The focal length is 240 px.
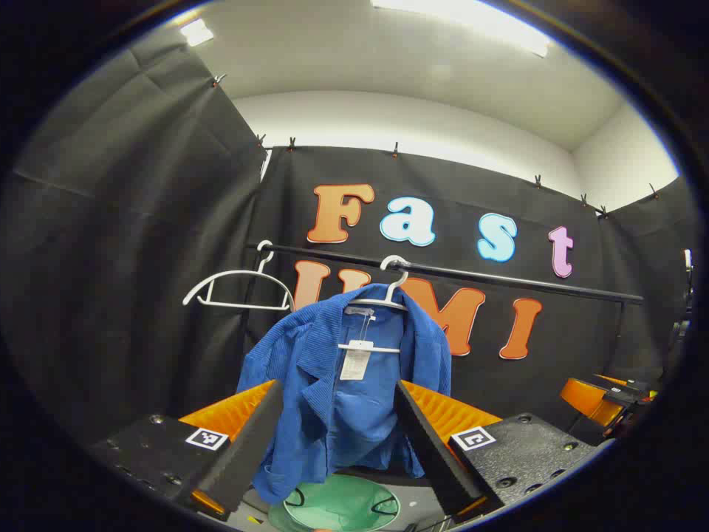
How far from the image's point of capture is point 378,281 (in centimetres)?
88.9

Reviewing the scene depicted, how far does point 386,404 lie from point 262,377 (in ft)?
0.831

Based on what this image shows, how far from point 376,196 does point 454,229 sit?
36.2cm

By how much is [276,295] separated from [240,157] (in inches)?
30.67

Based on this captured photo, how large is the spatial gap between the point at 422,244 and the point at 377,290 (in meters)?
0.557

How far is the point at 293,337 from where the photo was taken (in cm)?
33.9

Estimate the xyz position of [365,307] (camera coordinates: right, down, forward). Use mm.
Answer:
(19, 80, 401)

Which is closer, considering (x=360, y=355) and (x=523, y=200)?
(x=360, y=355)

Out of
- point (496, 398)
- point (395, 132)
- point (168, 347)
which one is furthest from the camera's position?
point (395, 132)

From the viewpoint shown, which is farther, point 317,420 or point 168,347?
point 168,347

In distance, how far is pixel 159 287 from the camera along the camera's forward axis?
58.5 centimetres

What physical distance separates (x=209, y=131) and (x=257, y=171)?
1.457ft

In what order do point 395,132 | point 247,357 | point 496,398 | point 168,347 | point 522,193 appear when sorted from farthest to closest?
point 395,132, point 522,193, point 496,398, point 168,347, point 247,357

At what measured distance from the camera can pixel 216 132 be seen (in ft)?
2.261

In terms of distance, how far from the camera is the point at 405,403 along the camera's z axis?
0.398ft

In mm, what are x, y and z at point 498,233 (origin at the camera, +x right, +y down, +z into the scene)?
(603, -158, 852)

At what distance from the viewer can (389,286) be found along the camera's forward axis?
1.362 feet

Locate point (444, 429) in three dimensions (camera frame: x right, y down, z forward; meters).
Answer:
(0.043, 0.085, 0.078)

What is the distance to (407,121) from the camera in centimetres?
144.4

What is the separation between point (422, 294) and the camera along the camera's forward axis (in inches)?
33.37

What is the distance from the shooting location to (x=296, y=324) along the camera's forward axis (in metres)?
0.344

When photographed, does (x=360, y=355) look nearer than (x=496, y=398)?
Yes

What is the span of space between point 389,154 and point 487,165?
490 millimetres
